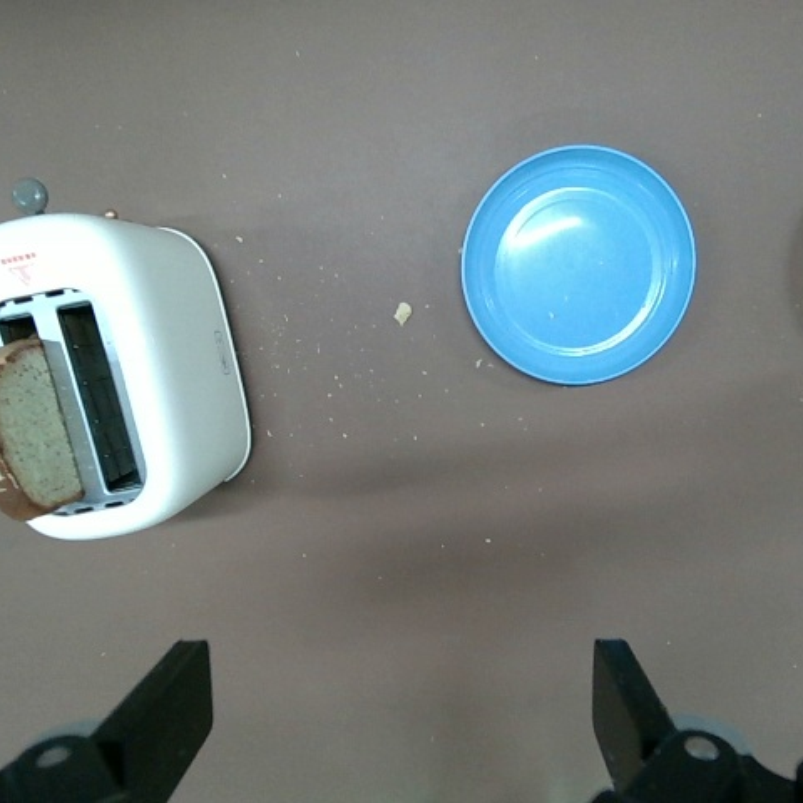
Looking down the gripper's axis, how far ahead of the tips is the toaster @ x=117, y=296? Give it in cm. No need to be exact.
Still 27 centimeters.

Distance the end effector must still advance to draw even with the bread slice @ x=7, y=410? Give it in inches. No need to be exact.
9 inches from the fingertips.

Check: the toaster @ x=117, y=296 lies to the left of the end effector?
yes

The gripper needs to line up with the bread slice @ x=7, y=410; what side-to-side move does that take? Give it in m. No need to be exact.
Approximately 0.25 meters to the left.

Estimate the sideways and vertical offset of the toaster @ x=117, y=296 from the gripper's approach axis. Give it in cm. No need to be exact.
It's 21 centimeters to the left and 11 centimeters up.

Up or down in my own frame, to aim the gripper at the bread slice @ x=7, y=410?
Shift up.

